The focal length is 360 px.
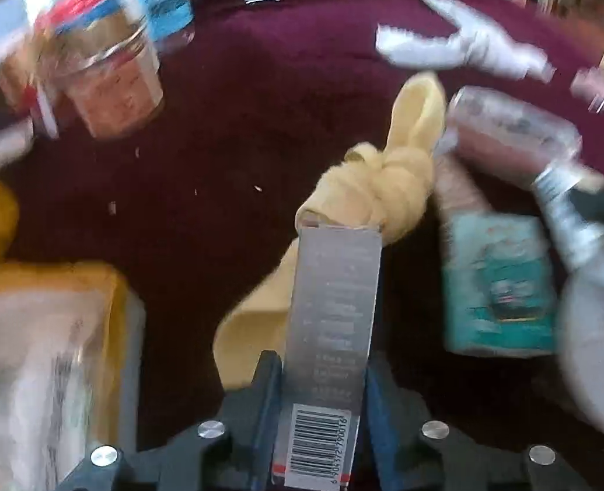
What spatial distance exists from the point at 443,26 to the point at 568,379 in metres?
0.362

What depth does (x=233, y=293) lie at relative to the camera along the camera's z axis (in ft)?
0.570

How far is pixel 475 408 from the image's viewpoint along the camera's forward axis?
0.122m

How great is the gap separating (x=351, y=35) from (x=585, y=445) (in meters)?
0.378

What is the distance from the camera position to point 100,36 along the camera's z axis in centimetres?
21.0

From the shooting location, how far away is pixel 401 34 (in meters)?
0.282

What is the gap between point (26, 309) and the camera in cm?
14.9

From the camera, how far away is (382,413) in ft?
0.273

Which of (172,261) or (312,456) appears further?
(172,261)

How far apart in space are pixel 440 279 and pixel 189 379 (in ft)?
0.410

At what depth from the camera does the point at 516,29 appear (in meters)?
0.308

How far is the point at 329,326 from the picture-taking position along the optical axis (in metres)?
0.111

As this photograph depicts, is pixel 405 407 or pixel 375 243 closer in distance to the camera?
pixel 405 407

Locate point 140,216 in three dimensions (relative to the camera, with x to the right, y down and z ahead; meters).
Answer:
(-0.106, -0.020, 0.218)

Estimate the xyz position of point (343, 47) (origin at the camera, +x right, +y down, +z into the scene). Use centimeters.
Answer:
(3.7, -19.0, 30.5)

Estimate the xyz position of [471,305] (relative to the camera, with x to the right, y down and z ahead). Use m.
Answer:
(0.069, 0.024, 0.133)

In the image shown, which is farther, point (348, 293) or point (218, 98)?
point (218, 98)

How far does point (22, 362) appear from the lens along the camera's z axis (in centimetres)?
12.7

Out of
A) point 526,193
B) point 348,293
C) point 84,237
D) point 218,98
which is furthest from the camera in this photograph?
point 218,98

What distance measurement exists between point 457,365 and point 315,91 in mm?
221

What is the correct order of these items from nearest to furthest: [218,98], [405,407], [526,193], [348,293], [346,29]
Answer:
1. [405,407]
2. [348,293]
3. [526,193]
4. [218,98]
5. [346,29]

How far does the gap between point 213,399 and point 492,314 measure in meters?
0.124

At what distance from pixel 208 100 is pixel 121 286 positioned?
7.68 inches
